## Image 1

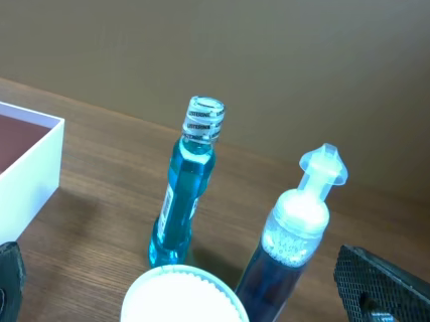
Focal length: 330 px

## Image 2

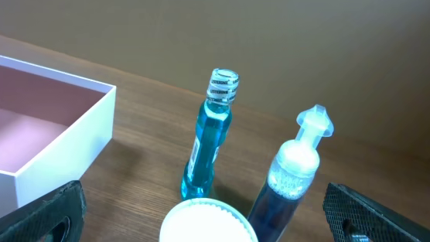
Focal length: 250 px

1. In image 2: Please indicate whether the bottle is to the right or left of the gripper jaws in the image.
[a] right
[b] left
a
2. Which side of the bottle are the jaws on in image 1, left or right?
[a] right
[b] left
b
